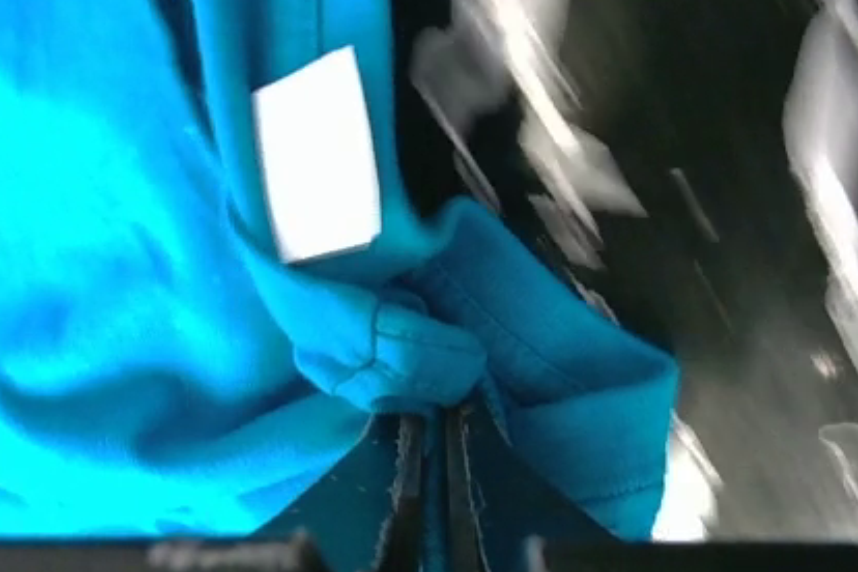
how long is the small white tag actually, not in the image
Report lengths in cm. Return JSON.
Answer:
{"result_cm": 2.9}
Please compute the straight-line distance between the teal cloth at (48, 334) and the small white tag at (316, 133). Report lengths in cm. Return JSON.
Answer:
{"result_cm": 8.5}
